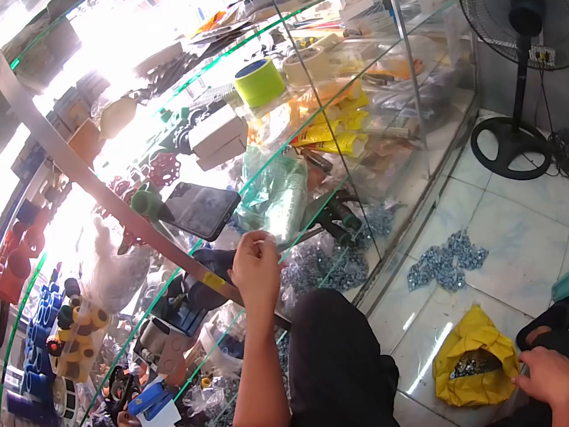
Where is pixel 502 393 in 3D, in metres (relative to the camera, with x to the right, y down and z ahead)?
(0.522, 0.460, 0.412)

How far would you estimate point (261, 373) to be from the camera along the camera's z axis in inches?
14.57

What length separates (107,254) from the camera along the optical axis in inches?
14.72

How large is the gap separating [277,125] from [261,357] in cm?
51.0

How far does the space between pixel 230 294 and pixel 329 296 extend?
0.20 m

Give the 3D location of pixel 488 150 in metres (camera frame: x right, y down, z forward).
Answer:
(0.881, -0.288, 0.944)

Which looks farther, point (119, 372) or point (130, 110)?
point (119, 372)

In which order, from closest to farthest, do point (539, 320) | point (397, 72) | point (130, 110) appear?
1. point (130, 110)
2. point (539, 320)
3. point (397, 72)

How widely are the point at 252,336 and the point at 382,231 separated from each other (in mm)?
563

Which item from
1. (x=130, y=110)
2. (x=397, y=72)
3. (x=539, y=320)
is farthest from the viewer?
(x=397, y=72)

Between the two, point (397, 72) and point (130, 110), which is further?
point (397, 72)

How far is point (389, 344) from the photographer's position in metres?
0.73

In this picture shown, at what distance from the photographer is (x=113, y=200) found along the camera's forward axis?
0.866 ft

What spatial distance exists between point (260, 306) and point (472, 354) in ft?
2.22

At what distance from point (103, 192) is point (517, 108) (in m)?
1.26

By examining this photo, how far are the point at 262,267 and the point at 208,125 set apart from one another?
0.26 metres

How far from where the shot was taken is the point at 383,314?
0.80 m

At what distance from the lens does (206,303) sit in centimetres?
46.4

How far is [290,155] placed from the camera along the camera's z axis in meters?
0.62

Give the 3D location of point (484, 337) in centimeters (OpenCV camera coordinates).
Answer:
(46.1, 29.7, 47.2)

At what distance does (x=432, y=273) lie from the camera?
78.2 cm

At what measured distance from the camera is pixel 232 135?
0.44 meters
